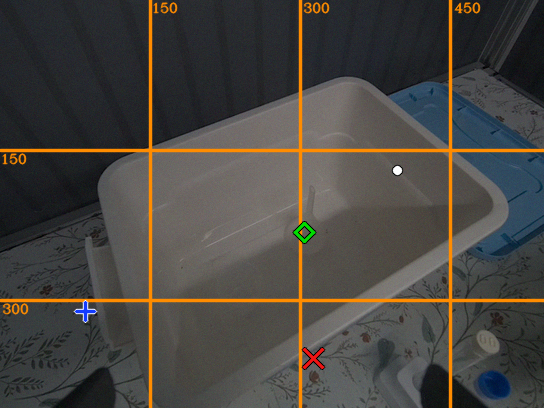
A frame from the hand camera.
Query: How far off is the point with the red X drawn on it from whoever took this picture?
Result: Around 364 mm.
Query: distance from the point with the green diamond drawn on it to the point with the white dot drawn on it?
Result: Around 154 mm.
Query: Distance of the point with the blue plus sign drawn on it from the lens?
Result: Around 397 mm.
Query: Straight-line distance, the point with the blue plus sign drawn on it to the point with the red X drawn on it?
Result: Around 295 mm.
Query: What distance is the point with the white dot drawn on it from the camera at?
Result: Around 373 mm.
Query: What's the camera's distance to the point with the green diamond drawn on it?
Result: Around 458 mm.
